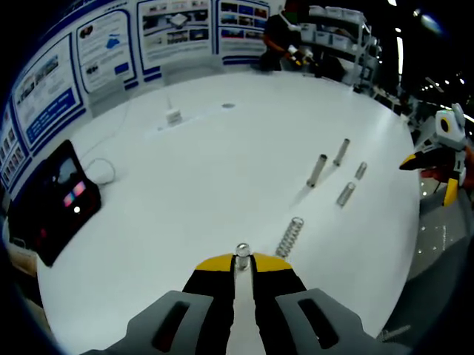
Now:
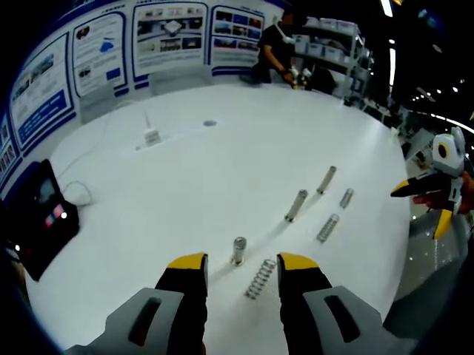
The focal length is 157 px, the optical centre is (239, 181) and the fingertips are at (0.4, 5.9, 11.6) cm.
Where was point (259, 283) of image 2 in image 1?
[286, 246]
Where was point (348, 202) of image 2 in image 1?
[362, 174]
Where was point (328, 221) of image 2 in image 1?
[345, 189]
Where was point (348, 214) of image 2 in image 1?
[363, 185]
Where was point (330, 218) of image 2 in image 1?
[347, 186]
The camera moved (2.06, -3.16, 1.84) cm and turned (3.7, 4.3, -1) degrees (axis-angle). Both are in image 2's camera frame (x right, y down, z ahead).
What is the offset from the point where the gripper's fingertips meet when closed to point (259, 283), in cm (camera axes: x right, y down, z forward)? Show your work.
In image 1: (286, 246)
Lens distortion: too large to triangulate
Depth ~ 15.0 cm
Right of the camera ~ 2.3 cm
Down from the camera ~ 11.6 cm
From the fingertips = (right, down, depth) - fingertips = (2.3, 11.6, 15.0) - (0.4, 5.9, 11.6) = (1.9, 5.7, 3.4) cm
Between the fingers? no
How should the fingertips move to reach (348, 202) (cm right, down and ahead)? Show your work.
In image 1: (362, 174)
Lens distortion: too large to triangulate
Depth ~ 23.8 cm
Right of the camera ~ 20.1 cm
Down from the camera ~ 3.9 cm
From the fingertips = (right, down, depth) - fingertips = (20.1, 3.9, 23.8) - (0.4, 5.9, 11.6) = (19.7, -2.0, 12.2) cm
Between the fingers? no
